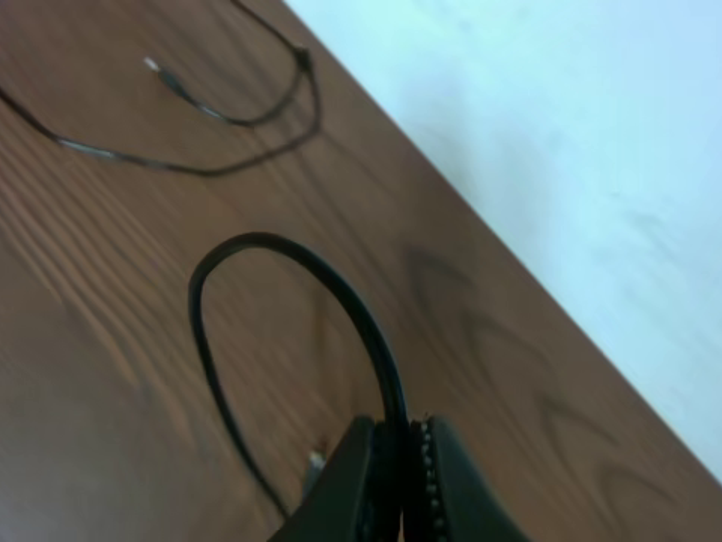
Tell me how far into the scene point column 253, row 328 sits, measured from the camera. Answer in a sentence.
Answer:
Point column 253, row 328 lies at roughly 40.5 cm from the camera.
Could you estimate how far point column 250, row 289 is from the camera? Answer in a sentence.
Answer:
In this image, the depth of point column 250, row 289 is roughly 41.6 cm.
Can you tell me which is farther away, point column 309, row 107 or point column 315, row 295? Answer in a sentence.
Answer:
Between point column 309, row 107 and point column 315, row 295, the one lying at greater depth is point column 309, row 107.
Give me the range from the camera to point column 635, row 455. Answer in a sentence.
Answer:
Point column 635, row 455 appears at a camera distance of 48.3 cm.
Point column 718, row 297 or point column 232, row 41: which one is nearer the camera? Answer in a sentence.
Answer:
Of point column 718, row 297 and point column 232, row 41, the shallower in depth is point column 718, row 297.
